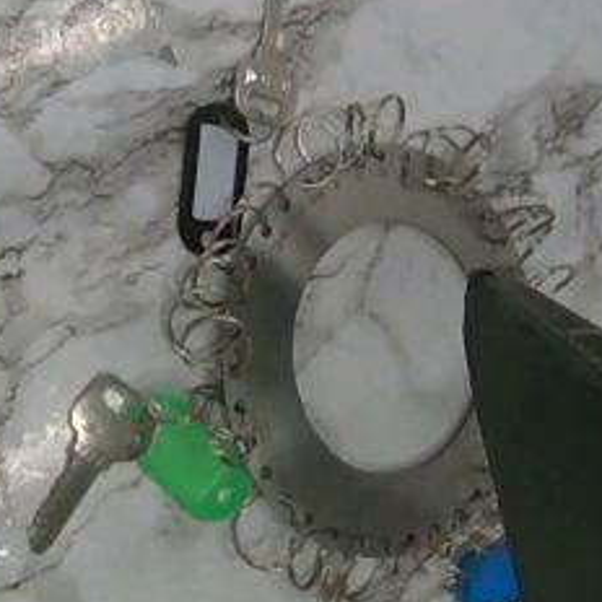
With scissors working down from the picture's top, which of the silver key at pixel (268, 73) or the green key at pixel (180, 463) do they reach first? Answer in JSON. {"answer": "the silver key"}
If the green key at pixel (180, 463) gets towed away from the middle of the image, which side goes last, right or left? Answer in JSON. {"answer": "right"}
